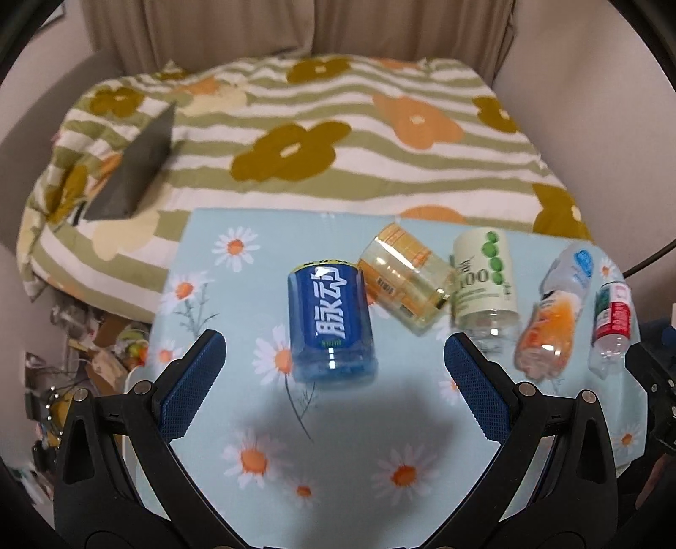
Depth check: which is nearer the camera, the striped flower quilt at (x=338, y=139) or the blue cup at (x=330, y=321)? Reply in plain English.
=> Of the striped flower quilt at (x=338, y=139) and the blue cup at (x=330, y=321), the one in front from the camera's view is the blue cup.
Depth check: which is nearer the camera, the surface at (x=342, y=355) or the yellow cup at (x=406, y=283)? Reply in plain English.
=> Of the surface at (x=342, y=355) and the yellow cup at (x=406, y=283), the one in front from the camera's view is the surface at (x=342, y=355).
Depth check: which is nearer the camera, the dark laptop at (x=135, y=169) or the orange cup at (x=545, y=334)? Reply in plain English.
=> Of the dark laptop at (x=135, y=169) and the orange cup at (x=545, y=334), the one in front from the camera's view is the orange cup.
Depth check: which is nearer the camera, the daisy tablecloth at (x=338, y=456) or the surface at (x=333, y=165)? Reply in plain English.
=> Of the daisy tablecloth at (x=338, y=456) and the surface at (x=333, y=165), the one in front from the camera's view is the daisy tablecloth at (x=338, y=456).
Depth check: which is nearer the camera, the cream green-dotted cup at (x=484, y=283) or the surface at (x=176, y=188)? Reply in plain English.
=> Of the cream green-dotted cup at (x=484, y=283) and the surface at (x=176, y=188), the one in front from the camera's view is the cream green-dotted cup at (x=484, y=283).
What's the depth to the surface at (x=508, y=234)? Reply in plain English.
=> From the viewpoint of this photo, the surface at (x=508, y=234) is 28.9 cm away.
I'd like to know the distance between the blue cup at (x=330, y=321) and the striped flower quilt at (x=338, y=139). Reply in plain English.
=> The vector from the blue cup at (x=330, y=321) to the striped flower quilt at (x=338, y=139) has a length of 53.0 cm.
